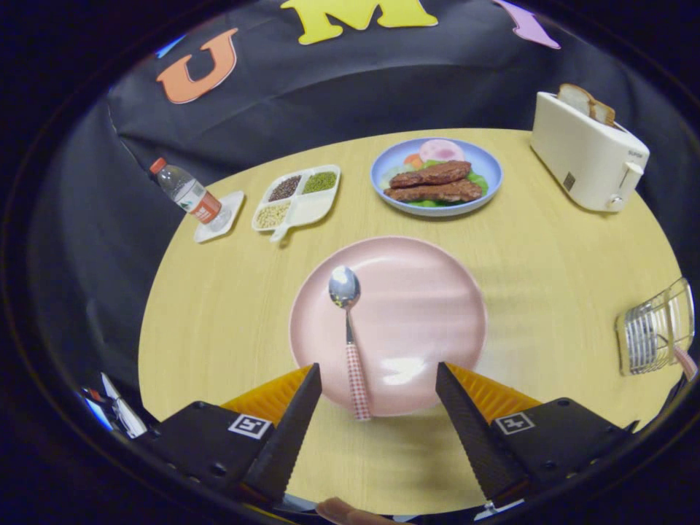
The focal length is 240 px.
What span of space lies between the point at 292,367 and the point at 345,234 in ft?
0.703

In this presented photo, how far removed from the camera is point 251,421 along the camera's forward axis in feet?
0.220

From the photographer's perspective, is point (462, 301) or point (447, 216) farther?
point (447, 216)

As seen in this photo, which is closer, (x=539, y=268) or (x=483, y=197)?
(x=539, y=268)

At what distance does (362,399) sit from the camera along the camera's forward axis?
167 mm

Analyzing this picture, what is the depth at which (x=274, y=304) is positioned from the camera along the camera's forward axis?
0.986 ft

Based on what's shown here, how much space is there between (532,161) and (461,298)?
366mm

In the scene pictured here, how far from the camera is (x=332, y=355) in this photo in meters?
0.230

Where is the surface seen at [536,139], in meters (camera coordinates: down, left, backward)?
(-0.277, -0.338, -0.274)

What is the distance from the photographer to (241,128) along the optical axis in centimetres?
52.0

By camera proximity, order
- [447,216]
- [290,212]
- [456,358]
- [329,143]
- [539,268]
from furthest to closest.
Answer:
1. [329,143]
2. [290,212]
3. [447,216]
4. [539,268]
5. [456,358]

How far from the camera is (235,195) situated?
47.2 cm

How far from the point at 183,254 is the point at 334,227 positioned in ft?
1.380

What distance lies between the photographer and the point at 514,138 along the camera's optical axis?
1.176ft

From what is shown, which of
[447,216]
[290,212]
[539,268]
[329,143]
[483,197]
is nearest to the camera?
[539,268]

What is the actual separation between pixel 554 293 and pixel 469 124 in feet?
1.865

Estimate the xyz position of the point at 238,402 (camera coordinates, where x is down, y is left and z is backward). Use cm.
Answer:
(7.8, 6.0, -8.6)

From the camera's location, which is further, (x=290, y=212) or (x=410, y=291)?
(x=290, y=212)

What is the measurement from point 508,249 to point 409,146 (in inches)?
11.00

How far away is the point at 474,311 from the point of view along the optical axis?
0.662ft

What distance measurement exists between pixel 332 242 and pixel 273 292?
0.382 feet

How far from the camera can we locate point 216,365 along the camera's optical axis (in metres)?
0.273

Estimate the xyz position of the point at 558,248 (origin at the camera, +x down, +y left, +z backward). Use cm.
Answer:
(-2.4, -26.7, -21.3)
